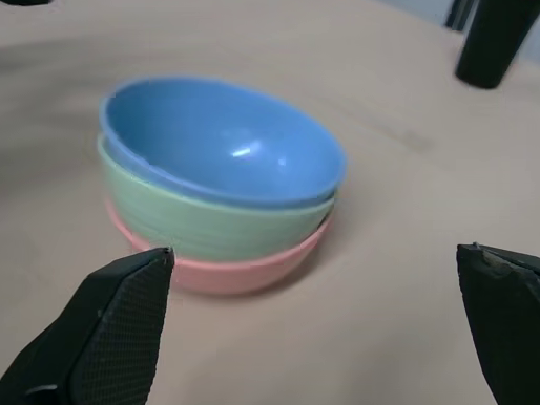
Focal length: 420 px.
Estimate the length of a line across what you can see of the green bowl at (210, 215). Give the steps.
True size ≈ 10.4 cm
Edge pixels: (107, 188), (303, 240)
Apparent size = √((303 − 107)² + (240 − 188)²) = 203 px
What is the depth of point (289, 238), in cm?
21.1
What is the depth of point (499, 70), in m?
0.509
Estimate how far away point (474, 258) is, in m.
0.093
